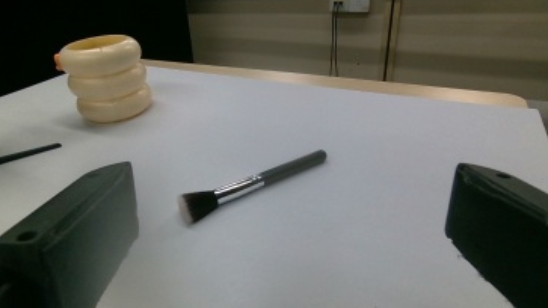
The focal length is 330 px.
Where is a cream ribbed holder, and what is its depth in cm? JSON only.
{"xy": [98, 59], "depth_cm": 39.7}
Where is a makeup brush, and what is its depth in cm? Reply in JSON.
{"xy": [200, 203], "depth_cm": 26.6}
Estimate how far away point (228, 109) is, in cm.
45.1
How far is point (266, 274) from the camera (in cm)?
21.7
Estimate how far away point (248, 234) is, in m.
0.250
